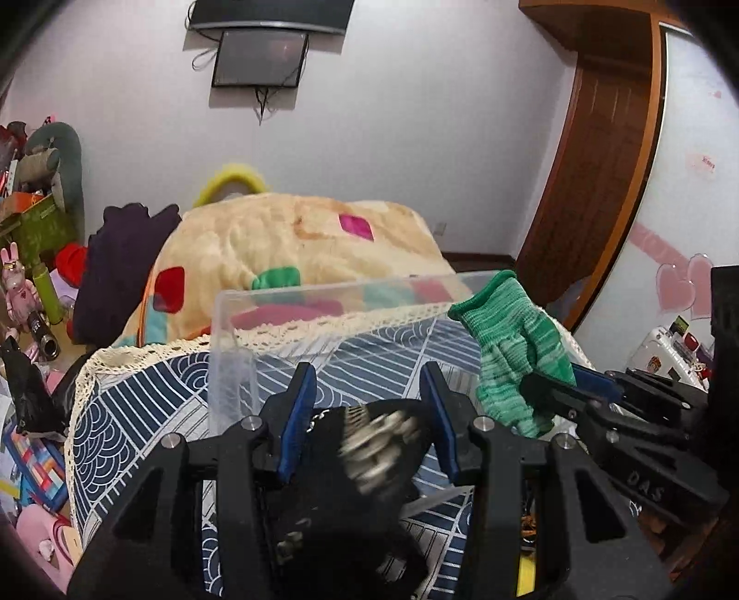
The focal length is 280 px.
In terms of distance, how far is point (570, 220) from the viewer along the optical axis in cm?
164.0

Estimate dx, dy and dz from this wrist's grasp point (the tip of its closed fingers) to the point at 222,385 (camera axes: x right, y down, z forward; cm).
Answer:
(-8.0, 1.2, 0.3)

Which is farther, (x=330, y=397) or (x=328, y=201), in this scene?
(x=328, y=201)

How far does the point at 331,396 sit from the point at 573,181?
7.322 ft

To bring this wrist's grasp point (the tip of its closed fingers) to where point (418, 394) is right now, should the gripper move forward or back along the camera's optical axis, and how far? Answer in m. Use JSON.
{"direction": "forward", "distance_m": 0.091}

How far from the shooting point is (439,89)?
1219 mm

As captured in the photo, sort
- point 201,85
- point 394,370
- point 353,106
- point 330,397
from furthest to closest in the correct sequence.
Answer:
point 353,106 → point 201,85 → point 394,370 → point 330,397

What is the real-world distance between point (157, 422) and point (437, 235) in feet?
6.162

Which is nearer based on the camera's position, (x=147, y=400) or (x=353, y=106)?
(x=147, y=400)

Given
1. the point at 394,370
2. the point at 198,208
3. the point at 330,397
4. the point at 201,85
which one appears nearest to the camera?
the point at 330,397

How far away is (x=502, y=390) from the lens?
144 millimetres

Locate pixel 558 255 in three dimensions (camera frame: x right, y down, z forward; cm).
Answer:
(141.5, -32.2, 178.2)

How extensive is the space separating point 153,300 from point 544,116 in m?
2.439

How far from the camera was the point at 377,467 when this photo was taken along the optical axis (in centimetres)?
8.1

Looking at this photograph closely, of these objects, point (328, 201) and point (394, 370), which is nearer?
point (394, 370)

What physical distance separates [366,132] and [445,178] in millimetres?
593

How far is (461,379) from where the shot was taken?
0.239 metres

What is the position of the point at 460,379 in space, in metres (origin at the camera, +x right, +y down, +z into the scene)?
(0.081, 0.073, 0.240)

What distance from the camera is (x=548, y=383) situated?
0.125 metres

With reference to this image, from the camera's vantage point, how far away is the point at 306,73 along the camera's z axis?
0.981 m

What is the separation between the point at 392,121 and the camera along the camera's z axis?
1.272 meters

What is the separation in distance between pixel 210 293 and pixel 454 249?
1.818 m

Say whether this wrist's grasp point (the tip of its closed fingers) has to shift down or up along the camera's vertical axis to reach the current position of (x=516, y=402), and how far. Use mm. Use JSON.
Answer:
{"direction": "down", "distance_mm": 23}

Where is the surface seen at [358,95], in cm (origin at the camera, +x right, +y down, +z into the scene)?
(-6.0, -99.6, 113.1)

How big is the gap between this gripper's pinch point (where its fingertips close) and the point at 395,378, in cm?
11.0

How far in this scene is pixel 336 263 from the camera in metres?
0.542

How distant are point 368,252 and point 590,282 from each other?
1.125 meters
